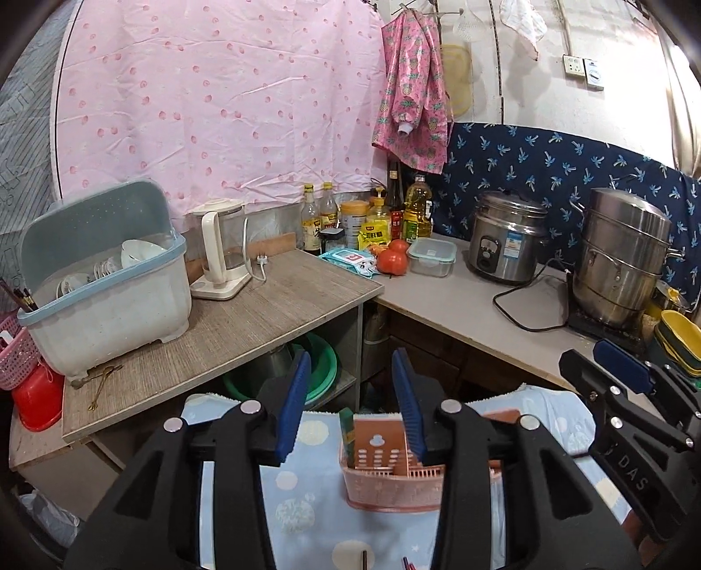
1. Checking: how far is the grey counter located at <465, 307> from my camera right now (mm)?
Approx. 646 millimetres.
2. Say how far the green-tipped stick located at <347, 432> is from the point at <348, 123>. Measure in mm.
Approx. 1066 millimetres.
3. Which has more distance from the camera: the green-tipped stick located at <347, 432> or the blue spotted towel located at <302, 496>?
The blue spotted towel.
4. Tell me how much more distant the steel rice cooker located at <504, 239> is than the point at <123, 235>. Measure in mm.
Approx. 219 millimetres.
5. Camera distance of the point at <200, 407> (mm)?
Approx. 377 millimetres.
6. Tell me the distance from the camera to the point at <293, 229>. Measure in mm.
Approx. 925 millimetres.
